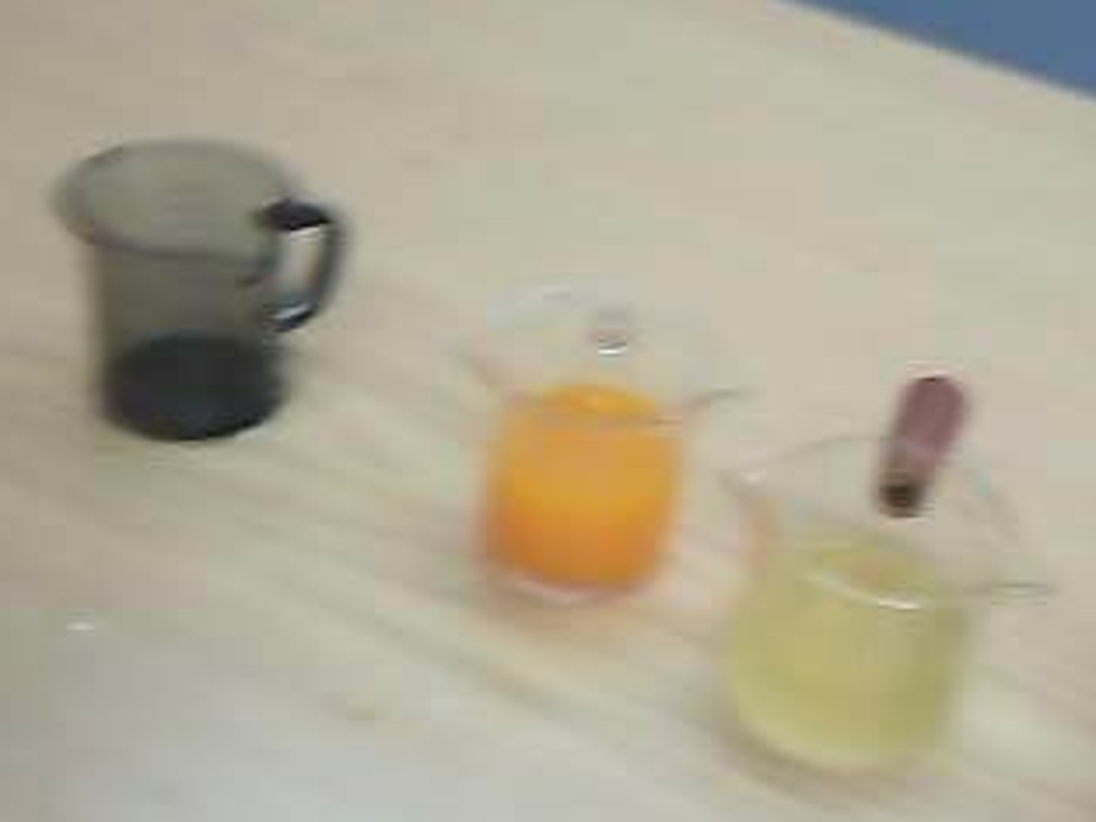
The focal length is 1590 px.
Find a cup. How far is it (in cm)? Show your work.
Location: (183, 225)
Edge pixels: (184, 142), (249, 425)
Span in the image = √((249 - 184)² + (425 - 142)²) = 290 px
Actual span ≈ 7.9 cm
Distance = focal length × actual span / span in the image = 1590 × 7.9 / 290 = 43.3 cm
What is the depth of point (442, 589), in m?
0.404
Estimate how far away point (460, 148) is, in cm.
58.0
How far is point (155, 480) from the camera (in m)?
0.420
